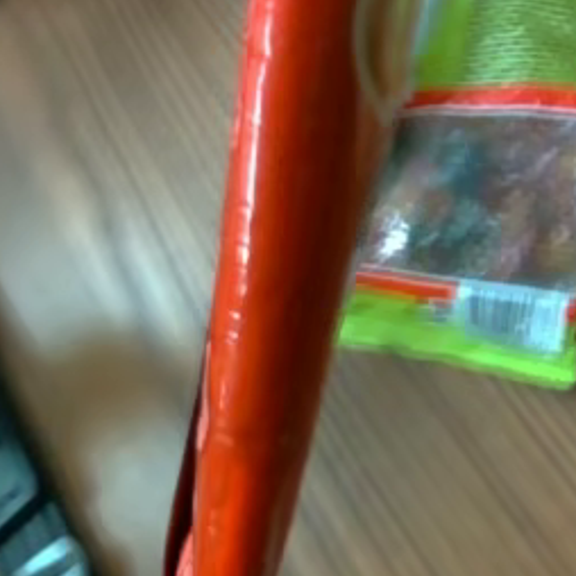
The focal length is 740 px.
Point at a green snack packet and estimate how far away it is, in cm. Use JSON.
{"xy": [486, 223], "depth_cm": 27.5}
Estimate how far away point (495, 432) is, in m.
0.29
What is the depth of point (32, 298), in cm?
44.0
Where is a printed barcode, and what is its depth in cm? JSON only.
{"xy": [515, 314], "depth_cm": 26.9}
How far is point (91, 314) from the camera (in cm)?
41.3
